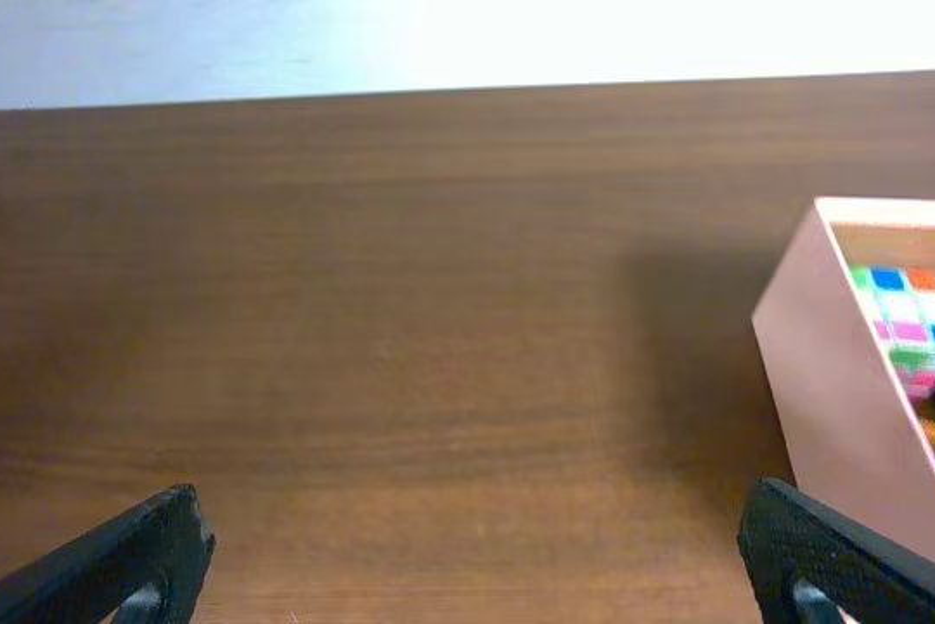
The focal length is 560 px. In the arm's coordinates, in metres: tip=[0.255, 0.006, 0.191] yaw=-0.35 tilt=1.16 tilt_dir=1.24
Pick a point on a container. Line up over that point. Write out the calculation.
Container: at (825, 390)
Where the gripper would land: below the picture
Gap right in the picture ≈ 0.170 m
Gap up in the picture ≈ 0.120 m
Picture right, in the arm's axes = (cos(yaw), sin(yaw)) = (cos(-0.35), sin(-0.35)) = (0.939, -0.343)
Picture up, in the arm's axes = (-sin(yaw), cos(yaw)) = (0.343, 0.939)
Move = gap right * picture right + gap up * picture up = 0.170 * (0.939, -0.343) + 0.120 * (0.343, 0.939) = (0.201, 0.054) m
New position = tip + move = (0.255, 0.006) + (0.201, 0.054) = (0.456, 0.060) m
Length of the move = sqrt(0.201^2 + 0.054^2) = 0.208 m
Lined up to begin with (within 0.02 m)? 0.208 >= 0.02, so no
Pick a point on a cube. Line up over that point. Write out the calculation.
Cube: at (911, 325)
Where the gripper would land: below the picture
Gap right in the picture ≈ 0.227 m
Gap up in the picture ≈ 0.155 m
Picture right, in the arm's axes = (cos(yaw), sin(yaw)) = (cos(-0.35), sin(-0.35)) = (0.939, -0.343)
Picture up, in the arm's axes = (-sin(yaw), cos(yaw)) = (0.343, 0.939)
Move = gap right * picture right + gap up * picture up = 0.227 * (0.939, -0.343) + 0.155 * (0.343, 0.939) = (0.266, 0.068) m
New position = tip + move = (0.255, 0.006) + (0.266, 0.068) = (0.521, 0.074) m
Length of the move = sqrt(0.266^2 + 0.068^2) = 0.275 m
Lined up to begin with (within 0.02 m)? 0.275 >= 0.02, so no
